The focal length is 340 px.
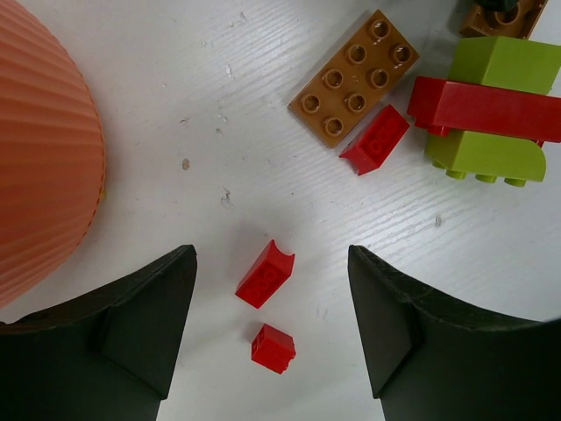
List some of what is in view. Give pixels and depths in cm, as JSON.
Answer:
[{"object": "curved red brick", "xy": [265, 274], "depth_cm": 17.8}, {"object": "small red cube", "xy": [274, 347], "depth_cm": 18.6}]

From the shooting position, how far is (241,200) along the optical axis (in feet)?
0.609

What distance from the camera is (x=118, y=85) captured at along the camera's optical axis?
0.560 ft

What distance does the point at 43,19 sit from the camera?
0.163 meters

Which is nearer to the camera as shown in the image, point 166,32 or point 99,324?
point 99,324

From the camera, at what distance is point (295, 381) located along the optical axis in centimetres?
20.7

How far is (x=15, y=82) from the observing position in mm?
97

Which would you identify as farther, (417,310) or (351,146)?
(351,146)

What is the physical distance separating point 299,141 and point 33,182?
0.391ft

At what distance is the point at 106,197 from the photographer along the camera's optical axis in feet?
0.590

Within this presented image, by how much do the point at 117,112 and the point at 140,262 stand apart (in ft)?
0.261

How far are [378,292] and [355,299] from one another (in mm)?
36

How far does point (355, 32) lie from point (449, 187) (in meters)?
0.098

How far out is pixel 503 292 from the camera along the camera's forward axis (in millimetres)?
207

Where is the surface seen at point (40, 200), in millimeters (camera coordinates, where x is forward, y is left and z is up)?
(109, 78, 5)

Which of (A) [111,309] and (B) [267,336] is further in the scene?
(B) [267,336]

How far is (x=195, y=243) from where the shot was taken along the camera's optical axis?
0.188 m

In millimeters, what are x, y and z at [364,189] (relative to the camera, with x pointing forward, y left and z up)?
(189, -45, 15)
